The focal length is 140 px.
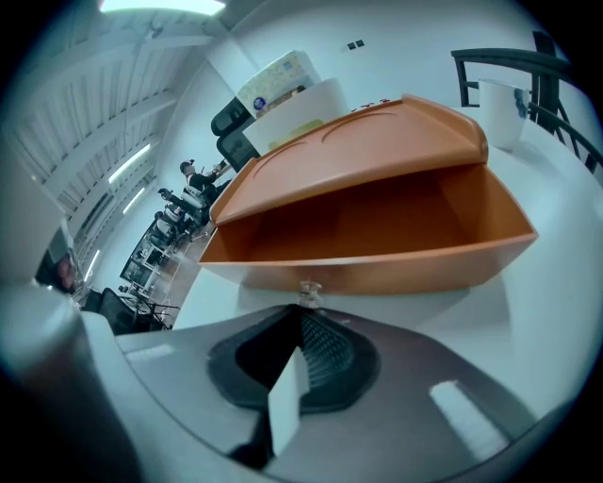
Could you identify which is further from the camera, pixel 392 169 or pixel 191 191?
pixel 191 191

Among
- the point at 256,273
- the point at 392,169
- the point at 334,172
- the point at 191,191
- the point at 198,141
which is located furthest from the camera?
the point at 198,141

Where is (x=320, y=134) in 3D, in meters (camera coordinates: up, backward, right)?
(0.127, -0.149, 0.023)

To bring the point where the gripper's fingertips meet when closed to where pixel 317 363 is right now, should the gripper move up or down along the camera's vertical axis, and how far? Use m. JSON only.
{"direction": "down", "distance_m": 0.034}

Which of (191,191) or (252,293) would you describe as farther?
(191,191)

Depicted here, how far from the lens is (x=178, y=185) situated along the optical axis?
2.938 metres

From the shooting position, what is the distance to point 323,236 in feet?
0.437

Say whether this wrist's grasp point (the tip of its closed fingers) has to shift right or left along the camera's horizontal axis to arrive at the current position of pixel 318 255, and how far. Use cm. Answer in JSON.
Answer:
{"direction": "right", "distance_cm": 2.2}

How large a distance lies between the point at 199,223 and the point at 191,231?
63.48 inches

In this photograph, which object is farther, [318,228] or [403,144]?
[318,228]

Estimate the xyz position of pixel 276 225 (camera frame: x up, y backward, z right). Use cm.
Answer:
(1.7, -17.8, -3.2)

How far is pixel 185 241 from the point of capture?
3.362 m

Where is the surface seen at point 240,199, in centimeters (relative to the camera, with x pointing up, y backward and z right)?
(4.4, -14.8, -6.7)

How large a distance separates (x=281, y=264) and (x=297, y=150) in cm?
13.7

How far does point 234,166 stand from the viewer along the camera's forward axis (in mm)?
1016

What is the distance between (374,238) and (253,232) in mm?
149

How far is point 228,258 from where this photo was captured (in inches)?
6.21

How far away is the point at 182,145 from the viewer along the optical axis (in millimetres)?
2399

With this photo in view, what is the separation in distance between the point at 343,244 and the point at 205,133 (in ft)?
12.432

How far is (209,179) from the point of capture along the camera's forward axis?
194.9cm

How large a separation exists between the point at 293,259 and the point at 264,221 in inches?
3.45

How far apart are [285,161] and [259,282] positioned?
135 mm

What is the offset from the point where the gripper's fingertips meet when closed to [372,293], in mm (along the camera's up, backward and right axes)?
(16, 19, 55)

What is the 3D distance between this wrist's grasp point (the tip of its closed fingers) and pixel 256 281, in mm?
47

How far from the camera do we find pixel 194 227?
3.074 m

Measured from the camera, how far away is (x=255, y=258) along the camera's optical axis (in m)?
0.166

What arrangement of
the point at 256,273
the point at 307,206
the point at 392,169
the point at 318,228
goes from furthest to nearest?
1. the point at 307,206
2. the point at 318,228
3. the point at 256,273
4. the point at 392,169
